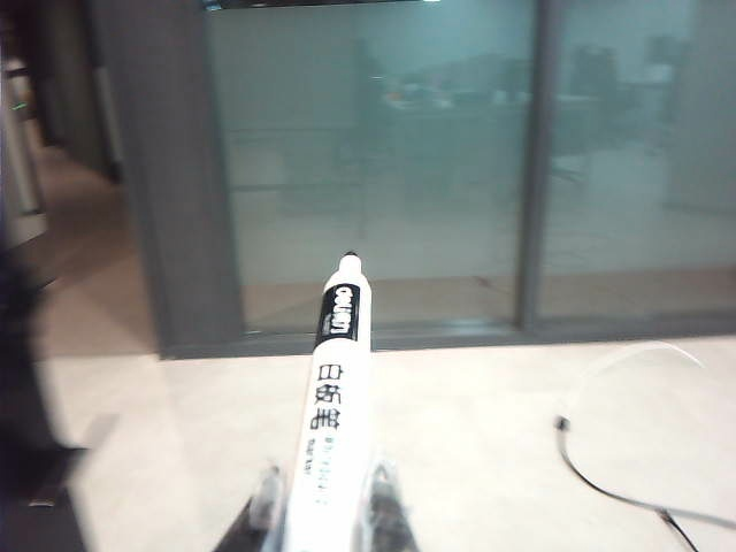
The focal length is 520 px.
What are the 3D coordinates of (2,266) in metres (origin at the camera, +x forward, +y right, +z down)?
(0.142, -0.101, -0.002)

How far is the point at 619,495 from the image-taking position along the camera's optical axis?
1.334 meters

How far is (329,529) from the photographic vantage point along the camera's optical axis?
0.257 ft

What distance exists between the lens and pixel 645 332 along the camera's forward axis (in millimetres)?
2118

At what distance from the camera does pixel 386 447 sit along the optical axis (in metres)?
1.480

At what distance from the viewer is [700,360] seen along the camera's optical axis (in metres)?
1.963

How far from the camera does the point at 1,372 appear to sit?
0.149 m

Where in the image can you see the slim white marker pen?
(331, 381)

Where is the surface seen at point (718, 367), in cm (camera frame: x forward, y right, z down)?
(191.5, 125.3, 33.9)

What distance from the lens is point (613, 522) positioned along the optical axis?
4.094 ft

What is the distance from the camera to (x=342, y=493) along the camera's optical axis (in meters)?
0.086
